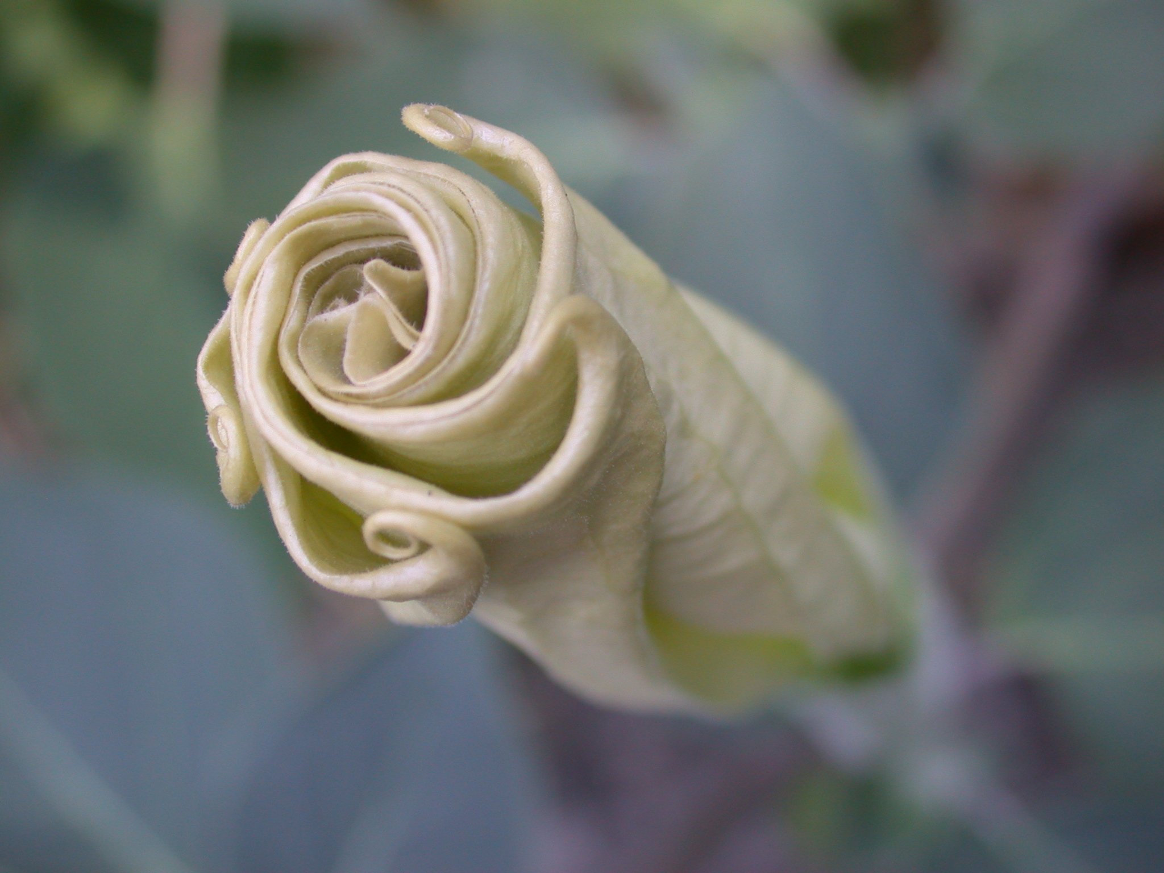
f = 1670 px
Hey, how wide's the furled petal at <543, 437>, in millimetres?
35 millimetres
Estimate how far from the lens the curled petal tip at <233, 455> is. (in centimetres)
13.5 centimetres
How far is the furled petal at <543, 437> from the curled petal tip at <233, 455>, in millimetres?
25 millimetres
